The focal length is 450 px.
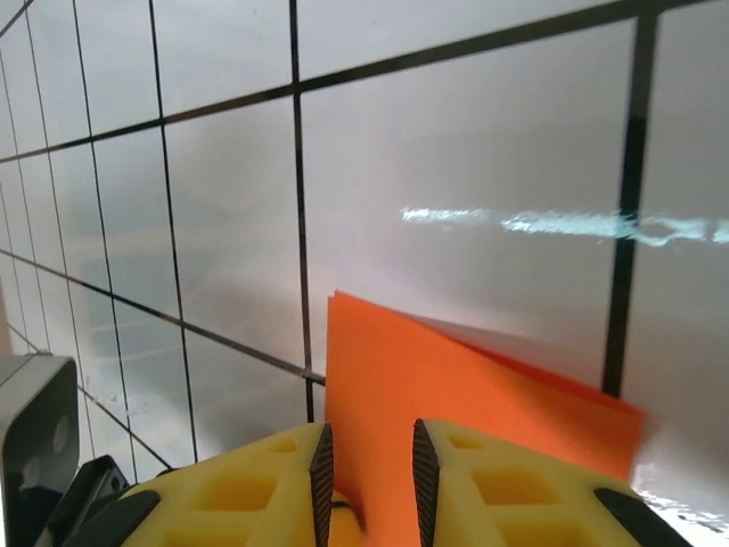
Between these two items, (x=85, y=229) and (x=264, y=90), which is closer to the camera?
(x=264, y=90)

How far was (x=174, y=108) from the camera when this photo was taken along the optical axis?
0.662ft

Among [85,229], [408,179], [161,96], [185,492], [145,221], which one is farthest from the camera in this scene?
[85,229]

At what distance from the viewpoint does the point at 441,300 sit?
122 mm

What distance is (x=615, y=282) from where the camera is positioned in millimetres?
92

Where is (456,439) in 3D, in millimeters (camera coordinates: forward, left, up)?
(80, -16, -29)

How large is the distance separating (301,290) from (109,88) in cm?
18.3

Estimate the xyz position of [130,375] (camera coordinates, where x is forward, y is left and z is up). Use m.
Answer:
(0.297, 0.155, -0.065)

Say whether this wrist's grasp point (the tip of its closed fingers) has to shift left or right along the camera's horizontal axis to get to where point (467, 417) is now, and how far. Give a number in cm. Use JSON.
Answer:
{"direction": "right", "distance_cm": 2.6}

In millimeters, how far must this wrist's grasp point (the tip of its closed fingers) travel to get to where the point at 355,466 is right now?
71

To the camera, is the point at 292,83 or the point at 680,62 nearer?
the point at 680,62

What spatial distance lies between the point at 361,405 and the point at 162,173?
0.153 metres

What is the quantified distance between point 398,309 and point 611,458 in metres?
0.064

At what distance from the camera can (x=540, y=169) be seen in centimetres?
9.8

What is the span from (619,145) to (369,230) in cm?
6.9

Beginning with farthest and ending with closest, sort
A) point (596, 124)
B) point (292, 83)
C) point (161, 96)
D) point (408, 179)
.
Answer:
1. point (161, 96)
2. point (292, 83)
3. point (408, 179)
4. point (596, 124)

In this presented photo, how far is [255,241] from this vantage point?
0.176m

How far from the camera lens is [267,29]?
0.152 metres

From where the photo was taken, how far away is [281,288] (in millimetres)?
169

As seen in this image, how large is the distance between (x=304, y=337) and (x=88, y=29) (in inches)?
9.05

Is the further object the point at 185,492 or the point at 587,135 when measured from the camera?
the point at 587,135

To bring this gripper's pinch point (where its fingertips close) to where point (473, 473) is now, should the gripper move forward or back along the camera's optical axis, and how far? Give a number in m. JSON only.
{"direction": "back", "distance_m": 0.025}

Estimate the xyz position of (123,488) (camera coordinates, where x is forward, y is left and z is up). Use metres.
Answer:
(0.184, 0.099, -0.087)

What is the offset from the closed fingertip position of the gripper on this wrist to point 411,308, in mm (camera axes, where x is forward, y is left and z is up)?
(36, -12, 26)

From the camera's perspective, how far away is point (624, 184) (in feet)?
0.289

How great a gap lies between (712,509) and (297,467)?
8.1cm

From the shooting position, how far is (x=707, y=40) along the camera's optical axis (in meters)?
0.076
